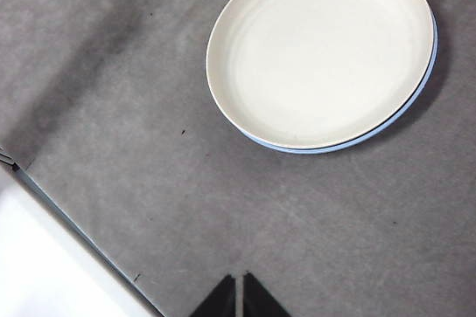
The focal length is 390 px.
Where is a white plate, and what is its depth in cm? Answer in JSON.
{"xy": [312, 63], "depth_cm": 38.3}
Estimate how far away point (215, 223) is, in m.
0.376
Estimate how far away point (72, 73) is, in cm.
51.2
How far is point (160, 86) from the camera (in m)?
0.452
